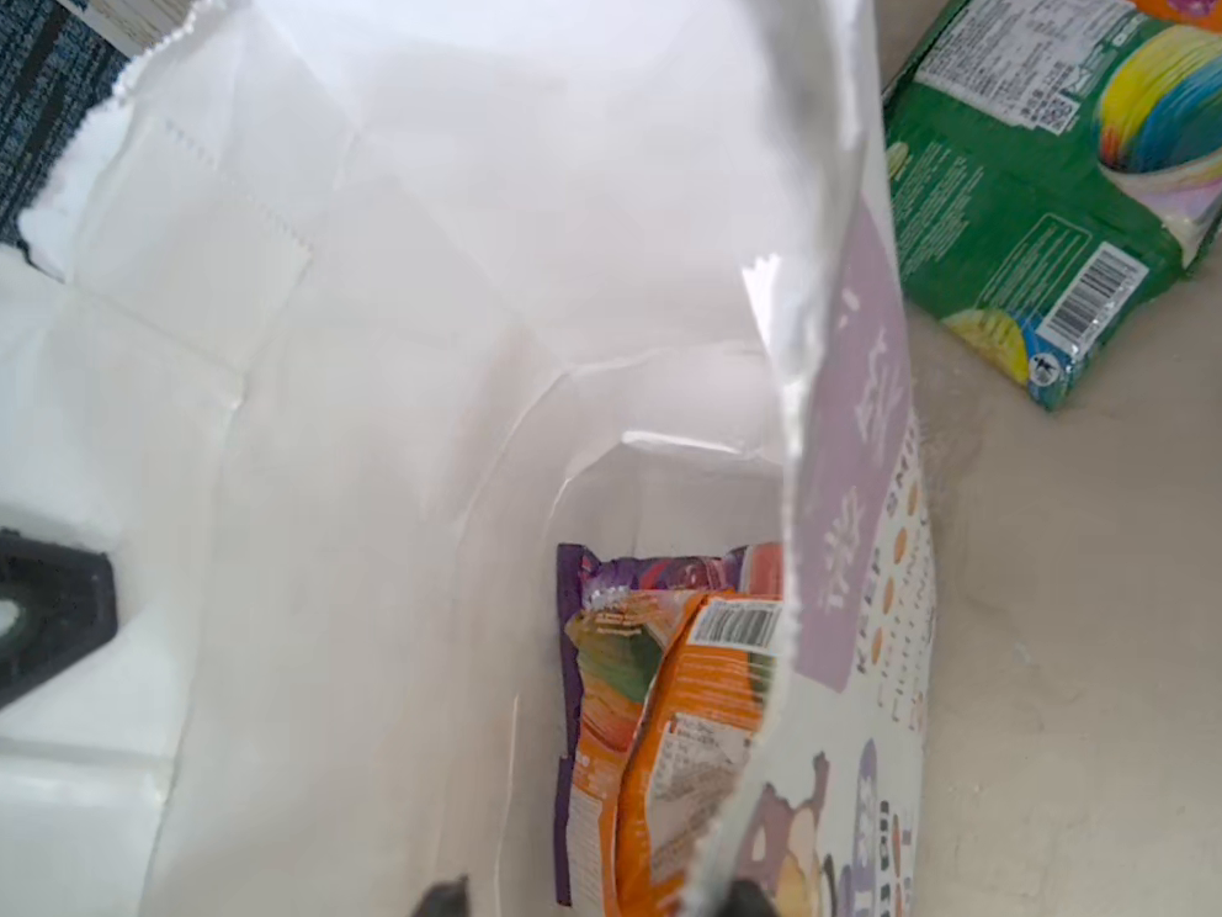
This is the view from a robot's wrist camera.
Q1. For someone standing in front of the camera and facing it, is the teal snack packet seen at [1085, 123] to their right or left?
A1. Left

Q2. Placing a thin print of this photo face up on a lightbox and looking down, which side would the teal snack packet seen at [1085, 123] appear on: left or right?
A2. Right

